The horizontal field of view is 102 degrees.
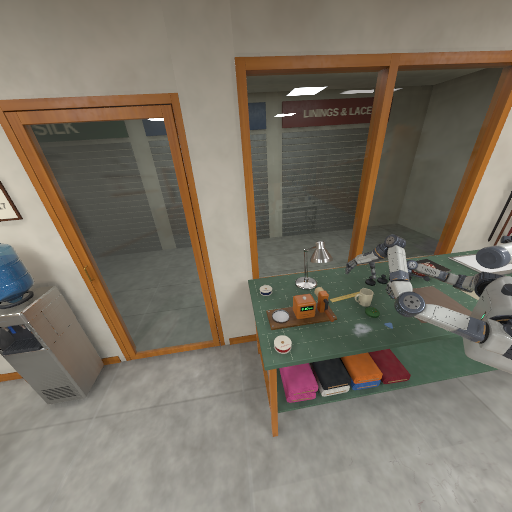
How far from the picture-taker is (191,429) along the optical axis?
1.537m

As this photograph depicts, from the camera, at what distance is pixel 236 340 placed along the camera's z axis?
2.171 meters

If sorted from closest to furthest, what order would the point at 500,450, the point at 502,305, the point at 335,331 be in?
the point at 502,305 < the point at 335,331 < the point at 500,450

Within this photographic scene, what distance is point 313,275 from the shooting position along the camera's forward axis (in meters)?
1.742

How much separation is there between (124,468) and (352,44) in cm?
304.2

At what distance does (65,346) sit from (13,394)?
893 millimetres

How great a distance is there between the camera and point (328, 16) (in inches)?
45.51

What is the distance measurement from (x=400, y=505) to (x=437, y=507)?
0.196m

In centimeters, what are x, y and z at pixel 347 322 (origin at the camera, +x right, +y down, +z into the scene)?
(56.1, 40.8, 126.1)

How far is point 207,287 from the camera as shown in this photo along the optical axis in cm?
182.9

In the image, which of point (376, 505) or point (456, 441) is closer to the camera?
point (376, 505)

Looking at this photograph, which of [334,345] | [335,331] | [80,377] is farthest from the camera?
[80,377]

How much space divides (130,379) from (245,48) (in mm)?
2683

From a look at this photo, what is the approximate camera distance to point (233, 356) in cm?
206.3

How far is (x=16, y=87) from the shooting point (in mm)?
1107

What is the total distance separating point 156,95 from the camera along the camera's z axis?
47.22 inches

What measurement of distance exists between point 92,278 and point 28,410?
1.275 metres

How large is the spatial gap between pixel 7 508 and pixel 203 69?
9.361ft

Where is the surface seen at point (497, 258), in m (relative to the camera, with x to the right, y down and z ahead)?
(0.744, 0.008, 0.634)

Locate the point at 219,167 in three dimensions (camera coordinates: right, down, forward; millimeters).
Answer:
(-252, -611, 1421)

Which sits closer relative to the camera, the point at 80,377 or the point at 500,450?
the point at 500,450

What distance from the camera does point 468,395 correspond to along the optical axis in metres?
1.624

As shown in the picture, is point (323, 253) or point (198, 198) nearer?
point (323, 253)
